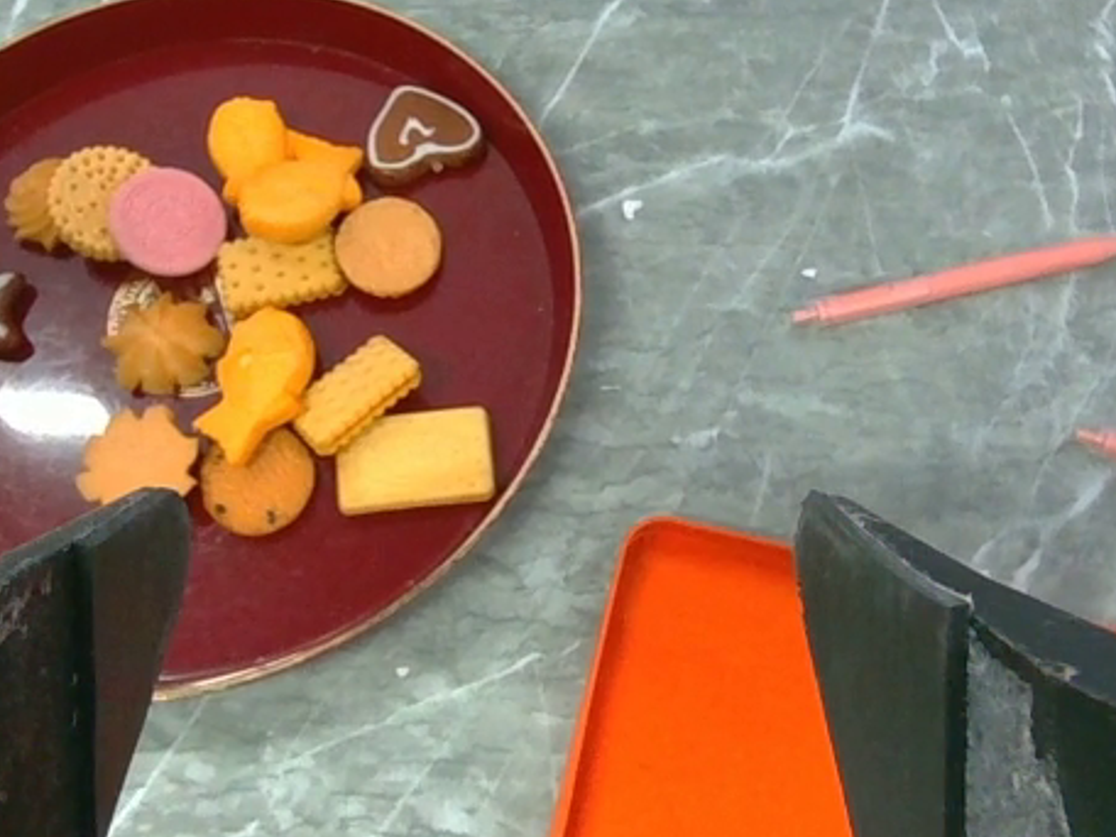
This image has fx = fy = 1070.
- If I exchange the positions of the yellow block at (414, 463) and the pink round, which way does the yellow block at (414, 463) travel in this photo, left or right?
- Left
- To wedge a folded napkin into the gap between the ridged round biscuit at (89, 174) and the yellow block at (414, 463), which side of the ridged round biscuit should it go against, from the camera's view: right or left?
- Right
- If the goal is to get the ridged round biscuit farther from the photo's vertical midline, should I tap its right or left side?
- Right
